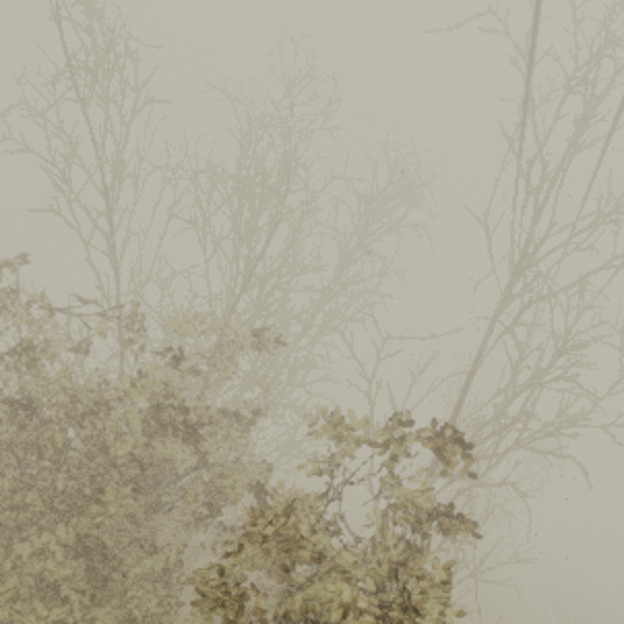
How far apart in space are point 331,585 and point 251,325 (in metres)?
9.91

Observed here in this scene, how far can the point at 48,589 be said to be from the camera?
9.11m

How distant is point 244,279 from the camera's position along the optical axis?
493 inches

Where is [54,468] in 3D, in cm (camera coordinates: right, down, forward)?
(-313, 204, 872)

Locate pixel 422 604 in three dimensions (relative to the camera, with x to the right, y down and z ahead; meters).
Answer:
(0.84, 2.22, 4.65)

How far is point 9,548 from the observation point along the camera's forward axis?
29.0 ft

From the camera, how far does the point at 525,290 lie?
11.2 meters

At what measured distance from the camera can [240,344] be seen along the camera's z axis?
29.6ft

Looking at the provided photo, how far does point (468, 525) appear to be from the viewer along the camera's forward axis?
228 inches

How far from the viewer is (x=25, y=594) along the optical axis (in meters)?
8.18

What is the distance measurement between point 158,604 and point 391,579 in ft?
16.3

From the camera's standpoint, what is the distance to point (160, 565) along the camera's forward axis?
8689 millimetres

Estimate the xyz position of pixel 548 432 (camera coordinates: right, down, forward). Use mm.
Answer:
(3912, 1992, 10202)

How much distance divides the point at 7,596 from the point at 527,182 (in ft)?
31.3

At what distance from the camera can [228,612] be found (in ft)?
16.1
